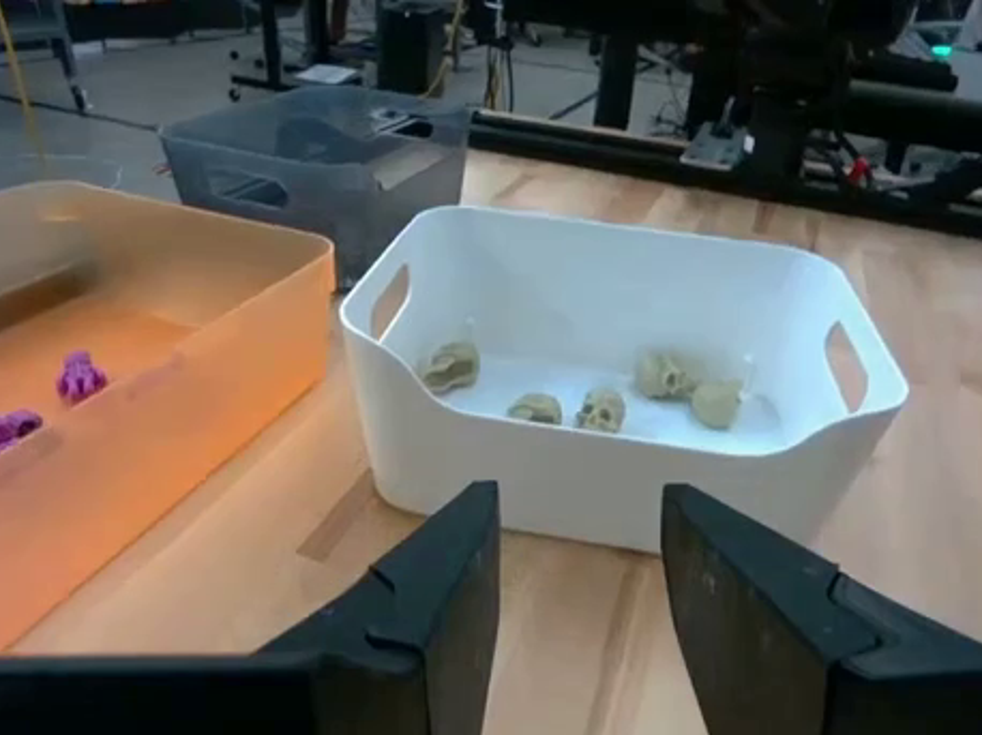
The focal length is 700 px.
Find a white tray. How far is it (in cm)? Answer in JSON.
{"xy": [569, 292], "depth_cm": 35.0}
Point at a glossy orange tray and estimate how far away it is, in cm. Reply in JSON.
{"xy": [54, 268], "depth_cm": 38.2}
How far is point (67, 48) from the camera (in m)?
4.033
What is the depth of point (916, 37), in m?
1.133
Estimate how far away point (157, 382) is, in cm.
23.7
